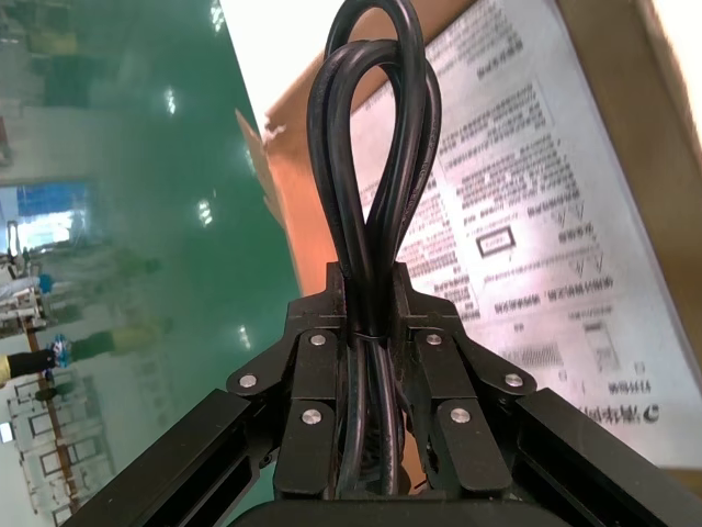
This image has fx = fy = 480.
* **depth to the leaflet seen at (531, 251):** 0.218 m
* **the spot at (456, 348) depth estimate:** 0.115 m
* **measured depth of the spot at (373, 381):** 0.147 m
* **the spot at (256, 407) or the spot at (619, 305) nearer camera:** The spot at (256, 407)
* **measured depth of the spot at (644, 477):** 0.080 m
